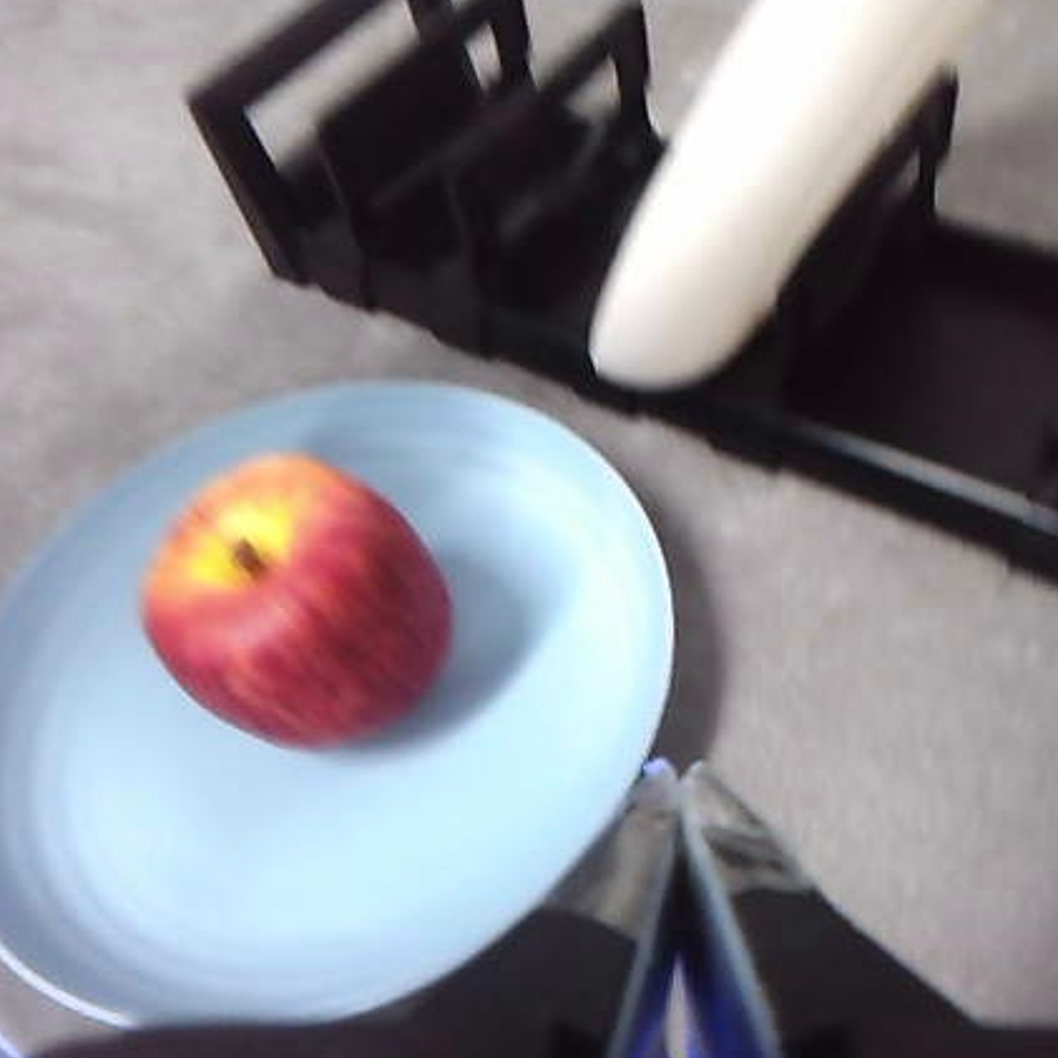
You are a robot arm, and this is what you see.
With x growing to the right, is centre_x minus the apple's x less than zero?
No
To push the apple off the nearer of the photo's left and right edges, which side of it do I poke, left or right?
Right
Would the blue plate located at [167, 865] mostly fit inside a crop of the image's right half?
No
